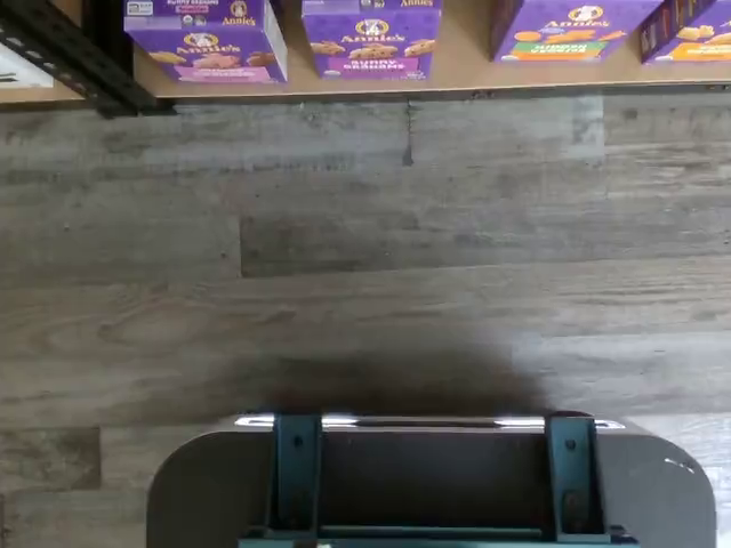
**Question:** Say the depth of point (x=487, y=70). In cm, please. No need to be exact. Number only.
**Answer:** 88

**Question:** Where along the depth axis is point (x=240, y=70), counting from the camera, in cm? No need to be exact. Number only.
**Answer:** 80

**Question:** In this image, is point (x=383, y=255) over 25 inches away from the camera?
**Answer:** Yes

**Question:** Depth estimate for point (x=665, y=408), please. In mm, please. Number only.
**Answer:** 928

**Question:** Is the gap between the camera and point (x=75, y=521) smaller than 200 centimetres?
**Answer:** Yes

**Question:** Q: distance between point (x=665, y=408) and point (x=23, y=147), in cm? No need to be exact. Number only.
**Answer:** 94

